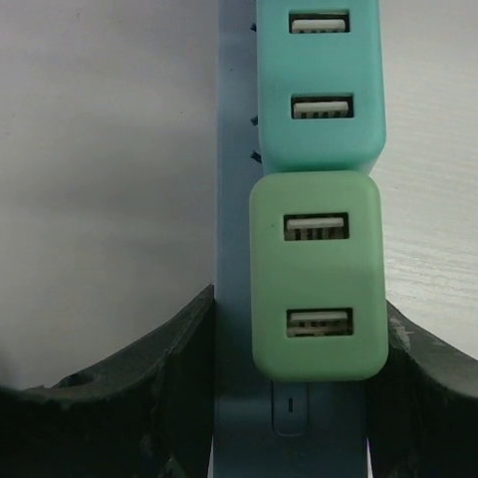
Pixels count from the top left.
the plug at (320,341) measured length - 0.041 meters
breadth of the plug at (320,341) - 0.026 meters
